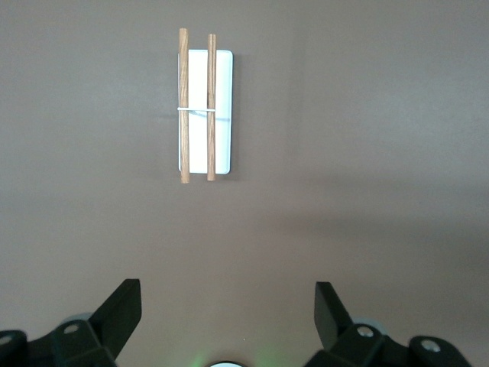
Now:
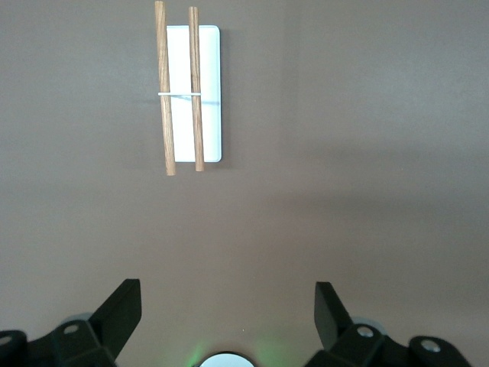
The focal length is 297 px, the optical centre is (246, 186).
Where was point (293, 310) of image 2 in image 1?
[293, 320]
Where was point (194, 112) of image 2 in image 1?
[208, 127]
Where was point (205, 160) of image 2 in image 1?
[216, 171]
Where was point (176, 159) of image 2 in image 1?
[190, 169]
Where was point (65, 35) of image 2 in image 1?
[92, 54]
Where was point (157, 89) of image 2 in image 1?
[173, 105]
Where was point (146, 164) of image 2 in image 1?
[159, 174]
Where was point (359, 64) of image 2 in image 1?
[359, 89]
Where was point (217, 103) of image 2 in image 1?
[228, 120]
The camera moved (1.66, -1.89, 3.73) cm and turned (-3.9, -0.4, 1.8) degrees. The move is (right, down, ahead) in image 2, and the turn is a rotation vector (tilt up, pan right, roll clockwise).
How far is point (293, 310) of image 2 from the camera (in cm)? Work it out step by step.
Same point in image 1: (293, 320)
Lens distortion: small
Without the rotation = (293, 320) rotated by (3.9, 0.4, -1.8) degrees = (298, 295)
Disparity in y = 295 - 310 = -15 px
Pixels from centre = 295 - 186 = 109 px
Depth = (focal length * move down - pixels from centre * move ahead) / disparity = (297 * (-1.89) - 109 * 3.73) / (-15) = (-561.33 - 406.57) / (-15) = -967.9 / (-15) = 64.5 cm
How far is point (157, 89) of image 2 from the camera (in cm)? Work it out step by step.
Same point in image 1: (173, 105)
Lens distortion: small
Without the rotation = (173, 105) rotated by (3.9, 0.4, -1.8) degrees = (171, 85)
Disparity in x = 171 - 157 = 14 px
Pixels from centre = 171 - 246 = -75 px
Depth = (focal length * move right - pixels from centre * move ahead) / disparity = (297 * 1.66 - (-75) * 3.73) / 14 = (493.02 - (-279.75)) / 14 = 772.77 / 14 = 55.2 cm
